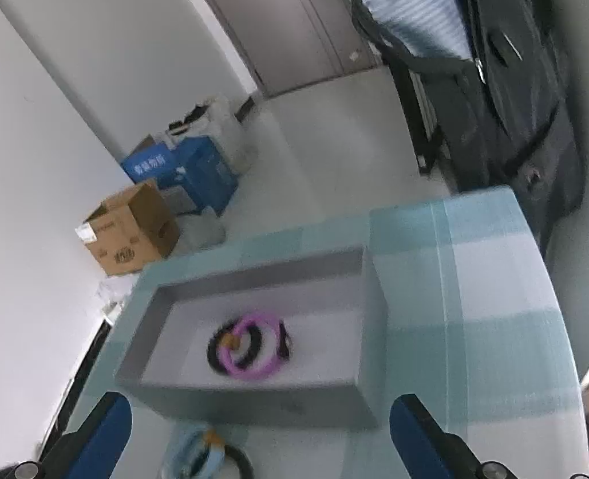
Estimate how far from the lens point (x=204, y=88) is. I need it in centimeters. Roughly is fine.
Maybe 191 cm.

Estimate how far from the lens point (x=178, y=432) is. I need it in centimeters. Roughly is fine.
Maybe 23 cm.

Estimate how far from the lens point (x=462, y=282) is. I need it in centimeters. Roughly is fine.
Maybe 24 cm.

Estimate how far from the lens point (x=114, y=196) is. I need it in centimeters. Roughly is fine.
Maybe 112 cm.

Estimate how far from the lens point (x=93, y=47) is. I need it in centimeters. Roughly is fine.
Maybe 119 cm.

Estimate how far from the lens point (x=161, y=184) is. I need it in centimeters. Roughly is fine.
Maybe 128 cm.

